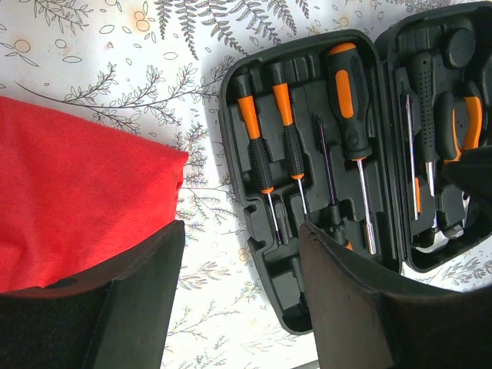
Operator: Is the slim driver at (327, 174) right of the gripper or left of it?
Robot: Pretty sure it's right.
Operator: how far in front of the tool tip is the larger screwdriver at (347, 92), along the approach
[millimeters]
Robot: 135 mm more.
Operator: In the approach direction, what's the distance between the fingertips and the tool case at (261, 261), in millimeters?
Robot: About 34 mm along the axis.
Operator: Do I correct left or right to get aligned with the tool case at (261, 261)?
Robot: Right.
Operator: to reach the larger screwdriver at (347, 92) do the jaws go right?
Robot: Yep.
